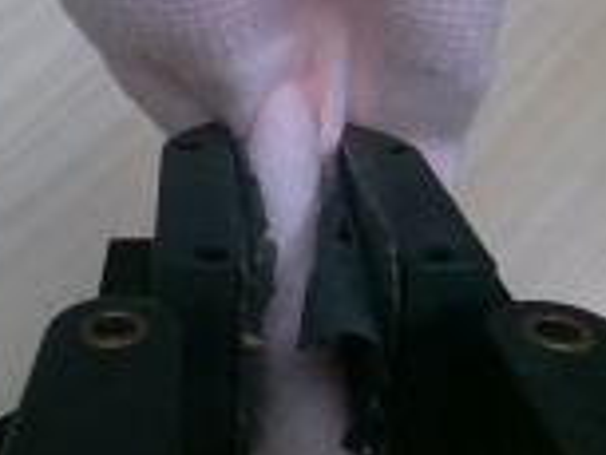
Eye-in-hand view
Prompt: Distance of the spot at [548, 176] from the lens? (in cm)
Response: Roughly 23.1 cm from the viewpoint.

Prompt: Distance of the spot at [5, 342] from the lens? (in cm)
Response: Roughly 19.0 cm from the viewpoint.

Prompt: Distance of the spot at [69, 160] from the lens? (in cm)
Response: Roughly 20.3 cm from the viewpoint.

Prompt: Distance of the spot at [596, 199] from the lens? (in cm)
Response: Roughly 23.2 cm from the viewpoint.

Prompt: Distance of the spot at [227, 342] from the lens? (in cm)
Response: Roughly 7.5 cm from the viewpoint.

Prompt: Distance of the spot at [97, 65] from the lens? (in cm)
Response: Roughly 21.0 cm from the viewpoint.

